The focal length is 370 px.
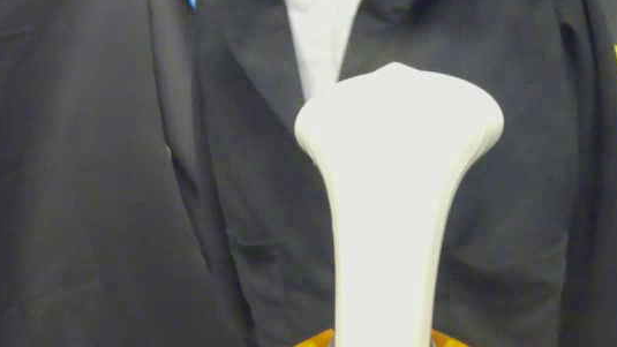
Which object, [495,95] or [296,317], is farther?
[296,317]

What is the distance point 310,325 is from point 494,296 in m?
0.192

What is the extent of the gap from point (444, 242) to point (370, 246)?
17.2 cm

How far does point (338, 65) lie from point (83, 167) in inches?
31.38

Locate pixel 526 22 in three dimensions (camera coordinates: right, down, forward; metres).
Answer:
(0.156, -0.135, 0.222)

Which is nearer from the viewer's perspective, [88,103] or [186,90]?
[88,103]

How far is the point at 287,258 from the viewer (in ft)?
1.193

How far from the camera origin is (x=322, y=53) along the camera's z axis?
1.019ft

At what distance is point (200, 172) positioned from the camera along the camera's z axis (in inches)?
17.45

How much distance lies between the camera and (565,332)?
0.263 m

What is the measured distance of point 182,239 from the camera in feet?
3.342

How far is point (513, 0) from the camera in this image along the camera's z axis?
0.728ft

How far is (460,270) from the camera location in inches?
10.62

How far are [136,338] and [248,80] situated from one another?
0.962m

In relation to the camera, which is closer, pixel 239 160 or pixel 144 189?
pixel 239 160

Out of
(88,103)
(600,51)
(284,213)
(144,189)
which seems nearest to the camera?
(600,51)

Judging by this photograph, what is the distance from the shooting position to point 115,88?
87.2 centimetres

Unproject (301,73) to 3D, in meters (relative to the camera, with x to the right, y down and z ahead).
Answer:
(-0.009, -0.103, 0.325)

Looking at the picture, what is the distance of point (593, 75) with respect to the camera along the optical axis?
0.223 metres

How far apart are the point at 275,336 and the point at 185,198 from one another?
2.304ft

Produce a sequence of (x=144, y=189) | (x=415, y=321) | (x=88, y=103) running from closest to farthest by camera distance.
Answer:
(x=415, y=321) → (x=88, y=103) → (x=144, y=189)

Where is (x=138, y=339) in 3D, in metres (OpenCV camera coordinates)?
(-0.524, 0.530, 0.894)

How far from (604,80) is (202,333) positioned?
47.47 inches
